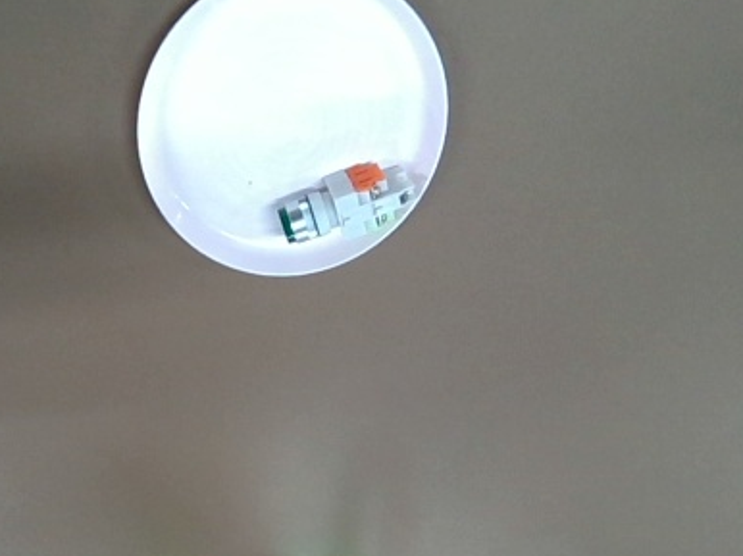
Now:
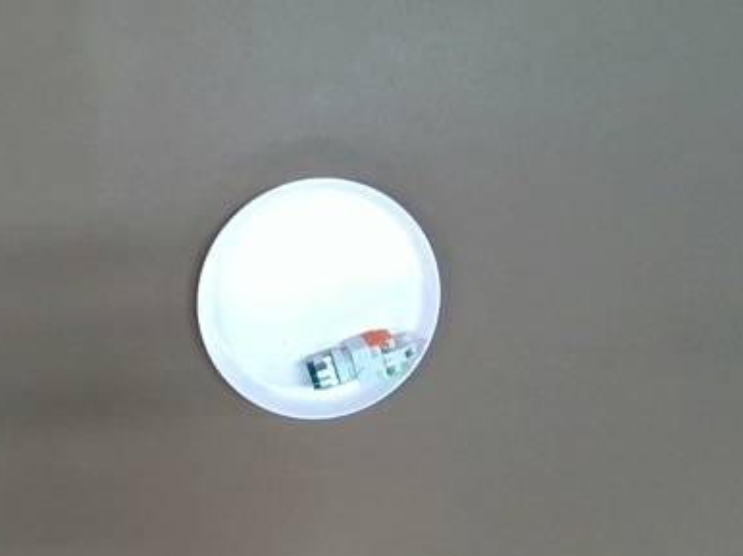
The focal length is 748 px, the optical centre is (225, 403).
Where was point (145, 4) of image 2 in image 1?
out of view
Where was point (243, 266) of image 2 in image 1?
[194, 88]
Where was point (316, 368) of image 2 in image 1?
[290, 218]
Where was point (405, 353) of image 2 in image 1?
[400, 197]
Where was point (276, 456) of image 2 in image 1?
[244, 315]
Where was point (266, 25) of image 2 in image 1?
out of view
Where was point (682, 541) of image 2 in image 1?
[691, 383]
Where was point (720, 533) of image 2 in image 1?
[734, 374]
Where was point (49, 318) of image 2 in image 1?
out of view
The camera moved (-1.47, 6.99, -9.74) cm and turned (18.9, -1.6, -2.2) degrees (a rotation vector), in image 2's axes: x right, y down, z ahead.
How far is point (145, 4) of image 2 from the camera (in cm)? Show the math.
Match in image 1: out of view, so can't triangulate
Depth by eye ≈ 51.3 cm
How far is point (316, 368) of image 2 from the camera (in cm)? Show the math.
Match in image 1: (290, 218)
Lens distortion: small
With the camera's turn undone = (290, 218) rotated by (-18.9, 1.6, 2.2) degrees = (312, 471)
Disparity in y = 471 - 368 = 103 px
Pixels from centre = 471 - 403 = 68 px
Depth = (focal length * move down - pixels from centre * move ahead) / disparity = (748 * 6.99 - 68 * (-9.74)) / 103 = (5228.52 - (-662.32)) / 103 = 5890.84 / 103 = 57.2 cm
